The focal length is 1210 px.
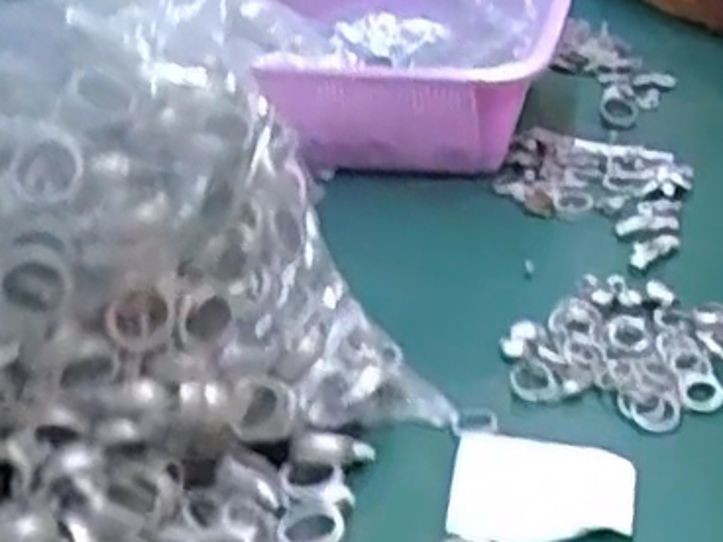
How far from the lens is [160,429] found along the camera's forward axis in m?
0.487

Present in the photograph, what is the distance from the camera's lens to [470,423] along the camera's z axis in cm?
54.5

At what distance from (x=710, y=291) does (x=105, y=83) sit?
31.6 cm

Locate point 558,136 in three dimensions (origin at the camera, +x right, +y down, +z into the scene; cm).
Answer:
(12.8, -8.7, 77.3)

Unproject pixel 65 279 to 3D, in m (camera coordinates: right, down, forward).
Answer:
(-0.099, 0.002, 0.437)

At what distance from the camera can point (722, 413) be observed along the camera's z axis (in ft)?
1.733

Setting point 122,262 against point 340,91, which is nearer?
point 122,262

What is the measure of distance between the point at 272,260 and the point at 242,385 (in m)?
0.053

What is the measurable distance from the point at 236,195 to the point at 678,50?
1.650 ft

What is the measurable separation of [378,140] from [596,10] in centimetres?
30.6

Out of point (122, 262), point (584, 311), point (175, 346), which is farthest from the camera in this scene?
point (584, 311)

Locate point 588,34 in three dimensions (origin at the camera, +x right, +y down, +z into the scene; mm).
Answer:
(173, -182, 906)

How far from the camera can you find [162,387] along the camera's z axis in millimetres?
486

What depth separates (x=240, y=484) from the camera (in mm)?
495

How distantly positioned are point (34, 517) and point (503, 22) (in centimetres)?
48.2

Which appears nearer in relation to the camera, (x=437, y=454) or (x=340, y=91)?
(x=437, y=454)

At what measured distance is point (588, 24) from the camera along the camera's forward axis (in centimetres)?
92.0

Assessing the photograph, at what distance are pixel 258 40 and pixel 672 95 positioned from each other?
11.08 inches

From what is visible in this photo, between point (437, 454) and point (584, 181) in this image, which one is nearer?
point (437, 454)

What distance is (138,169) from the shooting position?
458 millimetres

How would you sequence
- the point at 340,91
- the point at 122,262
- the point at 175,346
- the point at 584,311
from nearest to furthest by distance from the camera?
the point at 122,262
the point at 175,346
the point at 584,311
the point at 340,91

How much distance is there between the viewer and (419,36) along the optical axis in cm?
82.8

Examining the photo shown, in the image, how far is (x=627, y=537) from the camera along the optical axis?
0.466 meters
